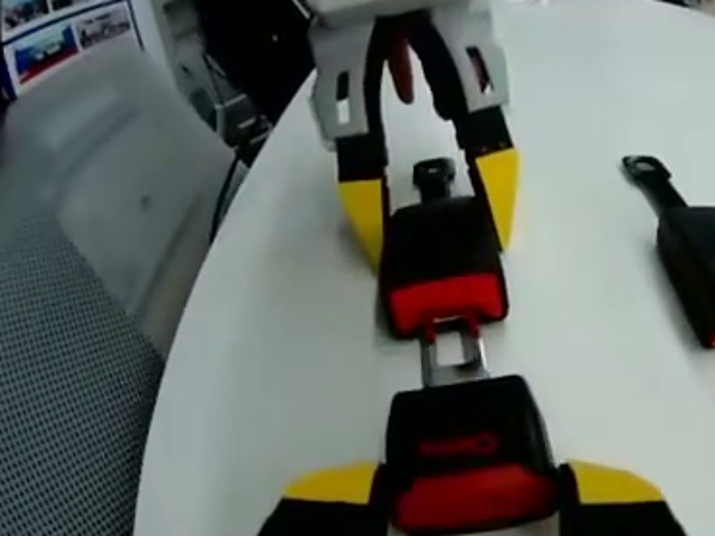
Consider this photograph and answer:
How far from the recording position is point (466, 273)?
14.8 cm

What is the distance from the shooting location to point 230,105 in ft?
5.212

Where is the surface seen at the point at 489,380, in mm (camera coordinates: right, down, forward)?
(42, 37, 124)

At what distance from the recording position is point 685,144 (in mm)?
222

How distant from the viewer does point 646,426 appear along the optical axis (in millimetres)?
106

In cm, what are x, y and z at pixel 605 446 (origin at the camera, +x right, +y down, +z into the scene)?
(8.0, 6.0, 10.7)

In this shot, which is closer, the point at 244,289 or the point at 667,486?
the point at 667,486

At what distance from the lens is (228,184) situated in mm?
363

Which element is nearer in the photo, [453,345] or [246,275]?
[453,345]

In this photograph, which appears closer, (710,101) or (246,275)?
(246,275)

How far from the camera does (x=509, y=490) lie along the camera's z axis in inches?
3.67

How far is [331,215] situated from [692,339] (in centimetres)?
21.4

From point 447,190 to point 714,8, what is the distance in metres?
5.984

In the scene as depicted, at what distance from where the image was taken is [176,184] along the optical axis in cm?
34.2

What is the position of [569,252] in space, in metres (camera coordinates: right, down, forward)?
(0.101, -0.008, 0.177)

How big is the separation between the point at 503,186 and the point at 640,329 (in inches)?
3.59

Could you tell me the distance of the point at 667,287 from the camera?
14.3 cm

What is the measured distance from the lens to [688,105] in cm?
26.9

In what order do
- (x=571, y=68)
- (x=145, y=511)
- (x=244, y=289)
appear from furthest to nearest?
(x=571, y=68), (x=244, y=289), (x=145, y=511)

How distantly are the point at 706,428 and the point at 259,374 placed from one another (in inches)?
7.27

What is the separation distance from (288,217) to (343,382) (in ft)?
0.473

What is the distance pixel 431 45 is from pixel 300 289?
0.464 ft

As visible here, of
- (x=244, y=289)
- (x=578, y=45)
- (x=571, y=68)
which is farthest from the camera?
(x=578, y=45)
